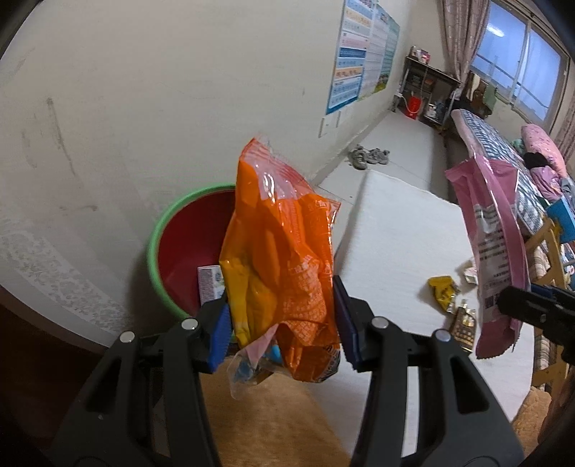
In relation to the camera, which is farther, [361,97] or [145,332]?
[361,97]

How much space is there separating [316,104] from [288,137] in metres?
0.181

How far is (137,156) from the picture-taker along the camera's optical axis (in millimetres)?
270

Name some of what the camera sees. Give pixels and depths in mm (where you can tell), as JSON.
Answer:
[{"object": "pink bag", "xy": [496, 259]}, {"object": "bed", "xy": [503, 155]}, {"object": "small white carton", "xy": [210, 284], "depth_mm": 400}, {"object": "shelf", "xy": [428, 93], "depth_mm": 1905}, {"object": "tan rug", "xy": [266, 424]}, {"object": "wall", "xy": [144, 90], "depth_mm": 216}]

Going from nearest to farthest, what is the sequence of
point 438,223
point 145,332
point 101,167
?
point 101,167 < point 438,223 < point 145,332

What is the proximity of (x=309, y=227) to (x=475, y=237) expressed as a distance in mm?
134

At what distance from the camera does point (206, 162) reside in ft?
1.359

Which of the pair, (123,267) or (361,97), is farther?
(361,97)

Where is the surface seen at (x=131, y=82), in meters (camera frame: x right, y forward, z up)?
(-0.206, 0.190, 0.193)

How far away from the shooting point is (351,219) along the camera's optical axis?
386 mm

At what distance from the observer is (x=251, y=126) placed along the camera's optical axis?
0.466 metres

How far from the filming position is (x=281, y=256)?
0.303 ft

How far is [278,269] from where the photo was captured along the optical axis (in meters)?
0.093

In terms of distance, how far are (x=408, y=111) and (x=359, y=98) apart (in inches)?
63.77

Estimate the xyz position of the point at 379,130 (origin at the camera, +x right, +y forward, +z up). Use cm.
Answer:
(79.6, 164.9, 82.6)

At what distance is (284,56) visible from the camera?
1.332ft

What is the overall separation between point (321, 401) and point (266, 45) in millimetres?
597

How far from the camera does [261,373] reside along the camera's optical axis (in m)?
0.101
